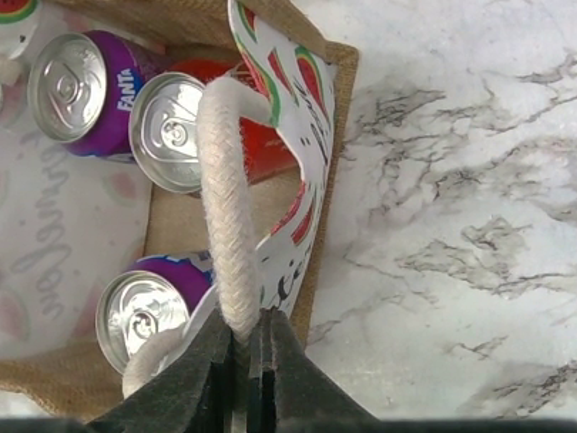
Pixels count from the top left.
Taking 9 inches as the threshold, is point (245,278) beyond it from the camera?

Nope.

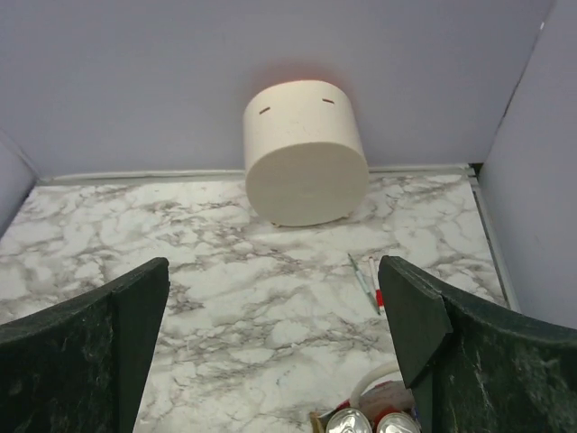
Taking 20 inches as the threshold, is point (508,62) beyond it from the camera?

Yep.

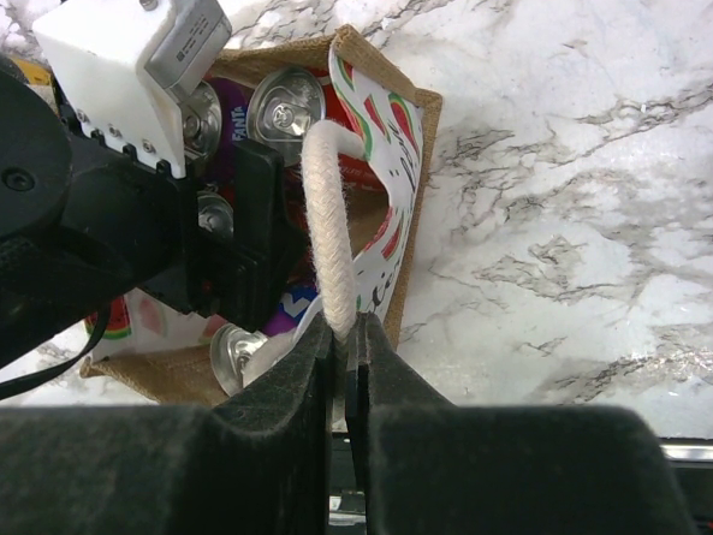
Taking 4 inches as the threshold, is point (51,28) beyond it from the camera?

Yep.

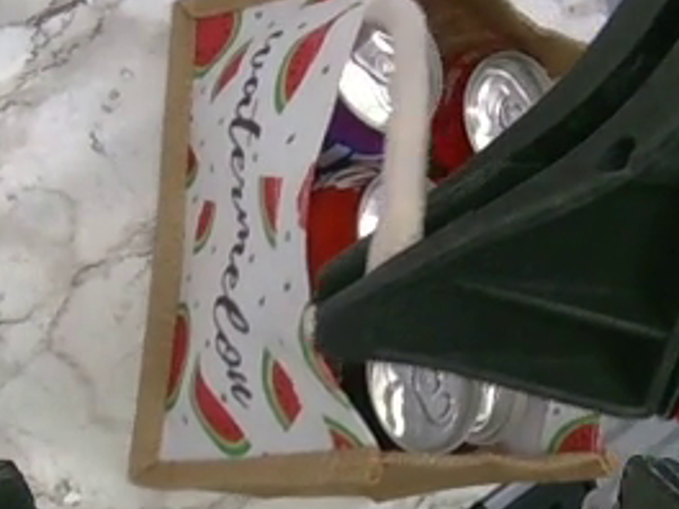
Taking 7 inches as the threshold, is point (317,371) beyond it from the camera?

Yep.

